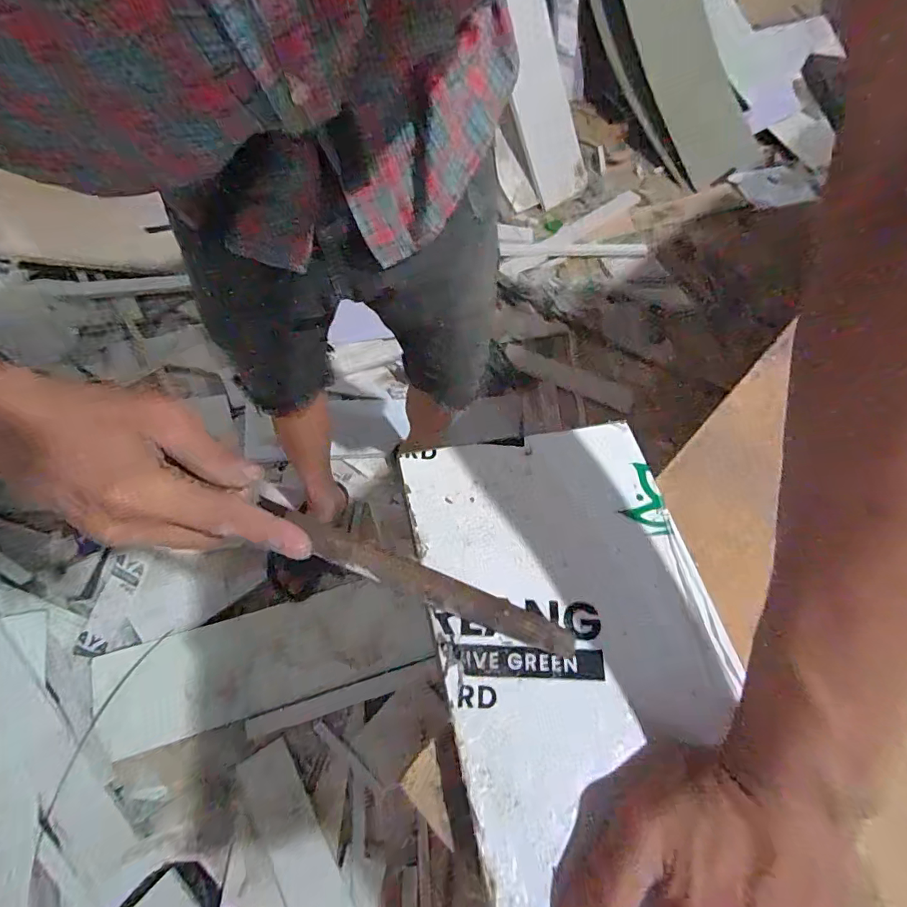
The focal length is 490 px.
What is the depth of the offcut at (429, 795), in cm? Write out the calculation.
Endpoints: (431, 741), (452, 852)
True size ≈ 5.6 cm
Apparent size = √((452 − 431)² + (852 − 741)²) = 113 px
Distance from the camera = focal length × true size / apparent size = 490 × 5.6 / 113 = 24.3 cm
